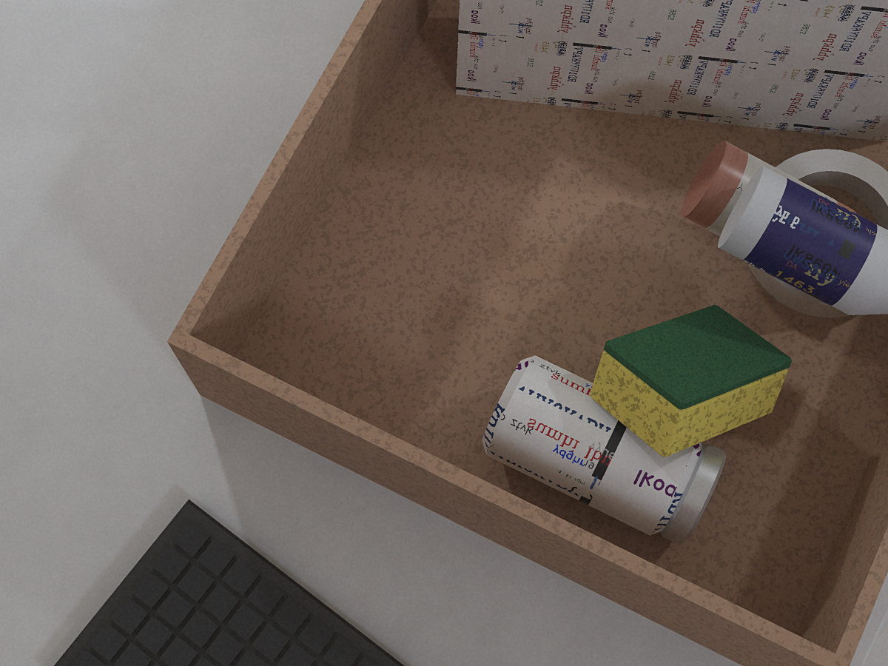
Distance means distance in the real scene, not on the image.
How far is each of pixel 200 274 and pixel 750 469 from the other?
36.9cm

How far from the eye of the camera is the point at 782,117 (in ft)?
3.070

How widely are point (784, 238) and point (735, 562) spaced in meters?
0.206

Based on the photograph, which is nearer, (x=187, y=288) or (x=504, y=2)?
(x=504, y=2)

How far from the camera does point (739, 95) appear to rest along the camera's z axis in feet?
2.996

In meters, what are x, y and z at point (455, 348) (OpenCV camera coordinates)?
(0.007, 0.010, 0.909)

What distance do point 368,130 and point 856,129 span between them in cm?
32.0

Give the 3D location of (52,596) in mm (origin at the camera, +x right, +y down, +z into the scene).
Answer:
(-235, 158, 865)

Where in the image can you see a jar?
(597, 453)

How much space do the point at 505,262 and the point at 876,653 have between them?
1026 mm

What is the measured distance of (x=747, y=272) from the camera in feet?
3.037

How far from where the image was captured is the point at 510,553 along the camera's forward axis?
0.876 metres

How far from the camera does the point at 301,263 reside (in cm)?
92.4

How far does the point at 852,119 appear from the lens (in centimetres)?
92.8

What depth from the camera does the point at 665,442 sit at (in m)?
0.796

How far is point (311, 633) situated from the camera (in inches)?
33.23

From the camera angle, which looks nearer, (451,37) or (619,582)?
(619,582)

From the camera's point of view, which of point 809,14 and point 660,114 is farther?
point 660,114
